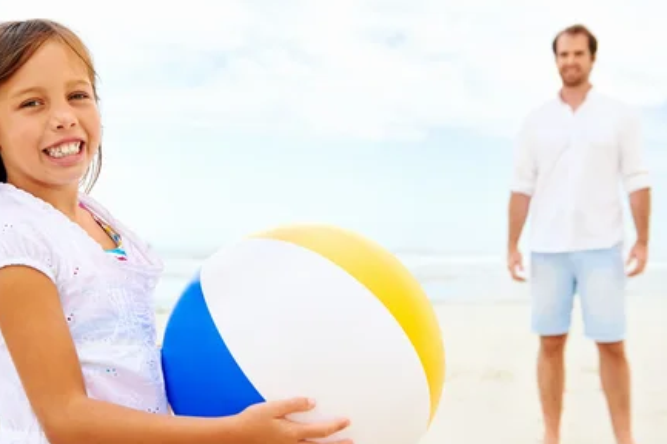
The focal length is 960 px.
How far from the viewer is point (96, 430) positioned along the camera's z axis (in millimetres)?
1762

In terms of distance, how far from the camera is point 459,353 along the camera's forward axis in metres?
8.30

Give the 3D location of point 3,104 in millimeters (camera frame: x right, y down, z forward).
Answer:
(-676, -242, 1948)

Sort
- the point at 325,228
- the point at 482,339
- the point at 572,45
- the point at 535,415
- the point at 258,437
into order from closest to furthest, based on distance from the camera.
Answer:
the point at 258,437
the point at 325,228
the point at 572,45
the point at 535,415
the point at 482,339

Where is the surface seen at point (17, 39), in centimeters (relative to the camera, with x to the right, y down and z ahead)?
(-64, -37, 194)

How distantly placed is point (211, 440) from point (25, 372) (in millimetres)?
378

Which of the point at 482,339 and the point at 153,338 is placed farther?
the point at 482,339

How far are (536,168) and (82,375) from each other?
12.6 feet

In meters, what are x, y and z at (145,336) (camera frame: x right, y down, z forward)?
(-0.40, 0.24, 2.03)

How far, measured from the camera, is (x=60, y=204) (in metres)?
2.07

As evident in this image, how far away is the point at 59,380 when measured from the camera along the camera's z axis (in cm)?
176

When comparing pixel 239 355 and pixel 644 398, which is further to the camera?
pixel 644 398

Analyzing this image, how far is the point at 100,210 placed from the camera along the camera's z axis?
7.53 feet

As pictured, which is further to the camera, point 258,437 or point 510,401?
point 510,401

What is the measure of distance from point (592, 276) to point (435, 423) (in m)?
1.48

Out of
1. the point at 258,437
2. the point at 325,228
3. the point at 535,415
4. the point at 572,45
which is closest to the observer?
the point at 258,437

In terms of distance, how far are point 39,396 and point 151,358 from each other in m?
0.34

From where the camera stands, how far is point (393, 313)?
7.13 ft

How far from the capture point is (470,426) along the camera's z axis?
19.0ft

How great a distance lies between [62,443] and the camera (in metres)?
1.78

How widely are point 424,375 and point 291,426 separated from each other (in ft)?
1.33

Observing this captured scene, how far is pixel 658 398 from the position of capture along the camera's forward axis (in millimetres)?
6622

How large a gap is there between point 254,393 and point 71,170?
612mm
